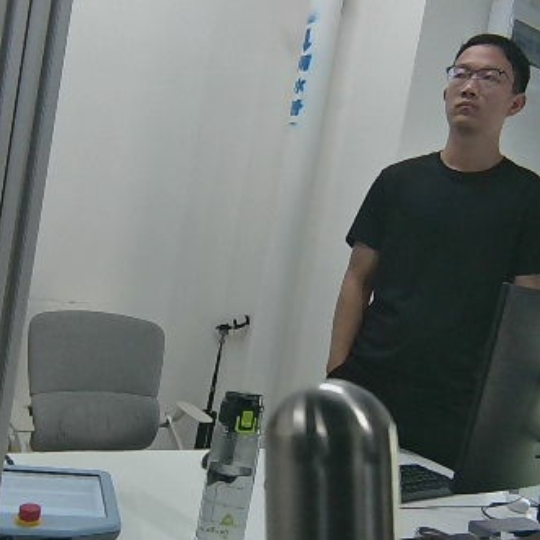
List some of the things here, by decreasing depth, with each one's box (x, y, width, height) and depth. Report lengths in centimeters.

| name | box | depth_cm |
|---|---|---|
| gray office chair | [28, 310, 137, 140] | 234.4 |
| black keyboard | [400, 463, 54, 41] | 155.9 |

